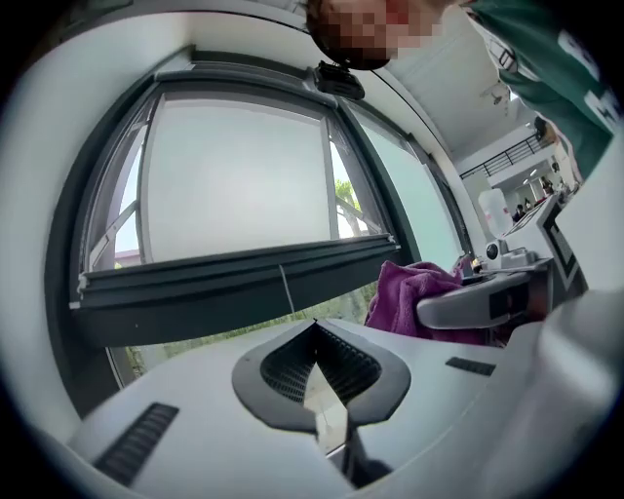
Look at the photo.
Which object has the greater depth, the surface at column 366, row 154 or the surface at column 281, row 205? Answer: The surface at column 366, row 154
What's the depth to the surface at column 315, row 215? Answer: 0.534 m
is the surface at column 397, row 227 closer than 0.4 m to the camera
Return a boolean. Answer: False
What distance separates the surface at column 344, row 349 from the camera? Answer: 0.073 m
Tell me the distance from the viewpoint to the surface at column 384, row 233. Answer: 0.481 m
Range to the surface at column 257, row 118? Answer: 0.457 m
Measure the surface at column 315, row 215 to the surface at column 344, row 349, straight line. Answer: 0.494 m
